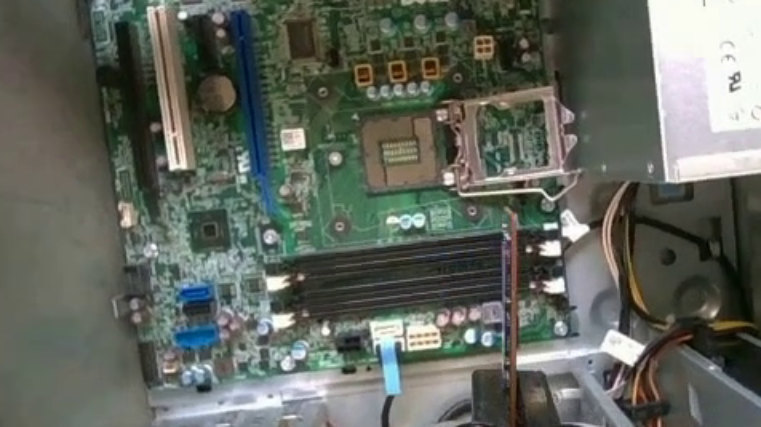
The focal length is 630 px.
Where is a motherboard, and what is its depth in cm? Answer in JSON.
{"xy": [333, 127], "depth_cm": 35.0}
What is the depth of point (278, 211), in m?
0.352
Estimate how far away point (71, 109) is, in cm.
31.7
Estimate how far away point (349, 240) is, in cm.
35.5
